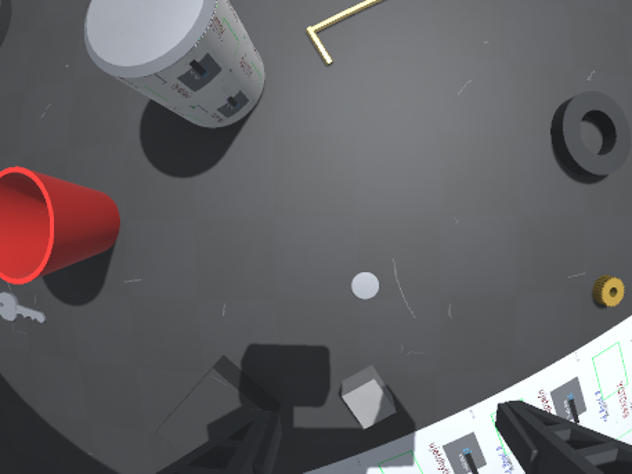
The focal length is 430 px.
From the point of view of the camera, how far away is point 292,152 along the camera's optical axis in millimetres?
276

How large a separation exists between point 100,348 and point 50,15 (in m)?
0.278

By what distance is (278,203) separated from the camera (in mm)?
279

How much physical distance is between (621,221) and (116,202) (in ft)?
1.216

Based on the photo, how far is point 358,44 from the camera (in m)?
0.269

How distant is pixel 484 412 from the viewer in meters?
0.276

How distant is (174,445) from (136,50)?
0.248m

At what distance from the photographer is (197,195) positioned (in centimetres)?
28.2

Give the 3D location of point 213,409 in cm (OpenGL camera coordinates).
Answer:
(-6.8, -11.3, -26.1)

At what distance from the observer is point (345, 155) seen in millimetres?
274

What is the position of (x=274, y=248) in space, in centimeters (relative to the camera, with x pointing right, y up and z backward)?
(-2.7, -0.7, -28.0)

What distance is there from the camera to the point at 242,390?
0.264 metres

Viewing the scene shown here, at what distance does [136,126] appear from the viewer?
0.928 ft

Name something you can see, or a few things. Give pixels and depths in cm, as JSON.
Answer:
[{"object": "gear", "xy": [609, 290], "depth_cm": 25.2}, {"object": "can", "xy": [174, 38], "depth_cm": 15.5}, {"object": "cup", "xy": [26, 224], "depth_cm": 24.1}, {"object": "coin", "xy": [365, 285], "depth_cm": 27.5}, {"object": "hex key", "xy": [346, 14], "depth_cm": 26.4}, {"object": "block", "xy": [368, 397], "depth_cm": 25.5}]
